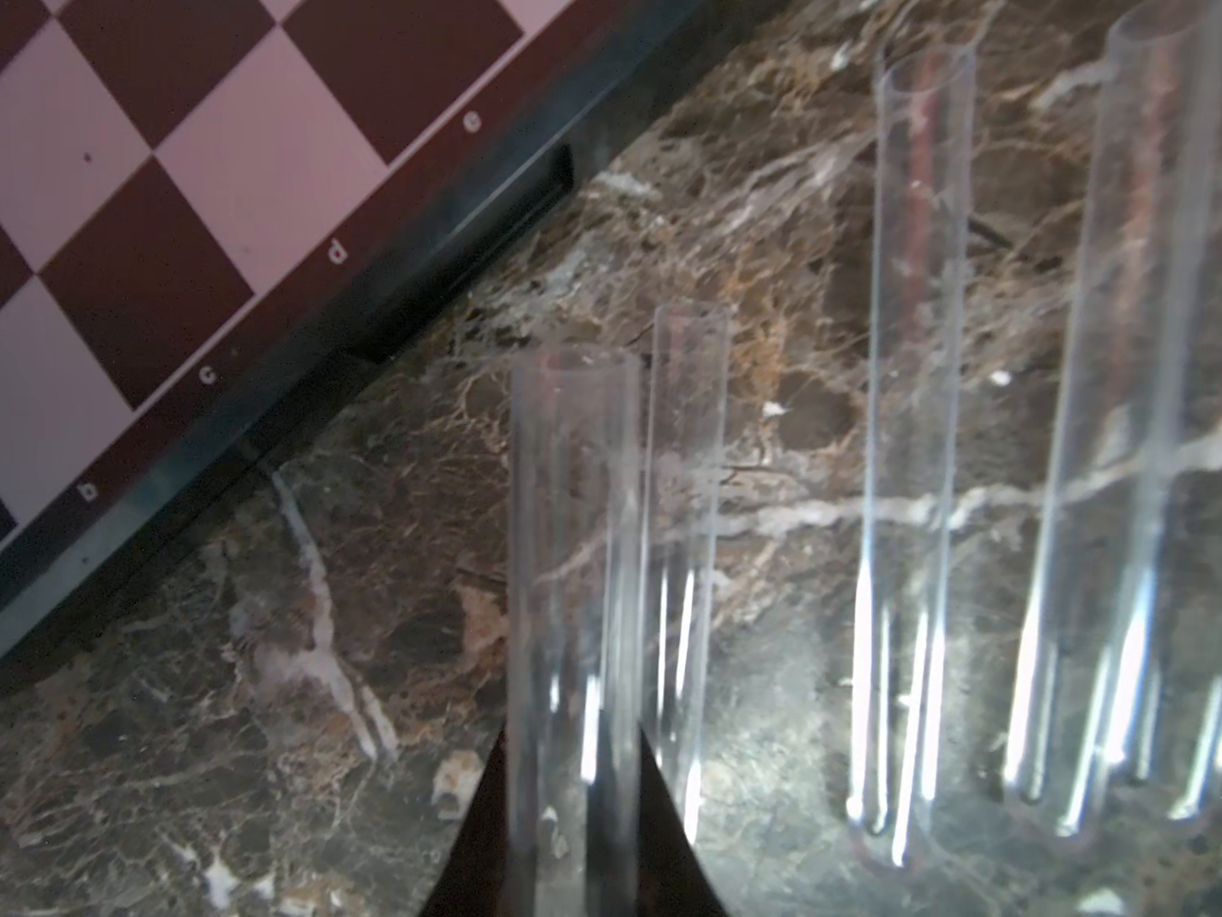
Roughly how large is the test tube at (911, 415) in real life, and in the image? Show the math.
True size ≈ 16.3 cm
Opposite edges: (892, 867), (927, 49)
Size in pixels = √((927 - 892)² + (867 - 49)²) = 819 px
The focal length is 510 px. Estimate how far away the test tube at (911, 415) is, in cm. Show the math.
Distance from the camera = focal length × true size / size in pixels = 510 × 16.3 / 819 = 10.2 cm
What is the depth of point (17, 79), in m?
0.10
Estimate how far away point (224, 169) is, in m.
0.09
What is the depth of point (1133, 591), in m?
0.10
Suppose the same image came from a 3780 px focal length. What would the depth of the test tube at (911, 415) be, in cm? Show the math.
Distance from the camera = focal length × true size / size in pixels = 3780 × 16.3 / 819 = 75.2 cm
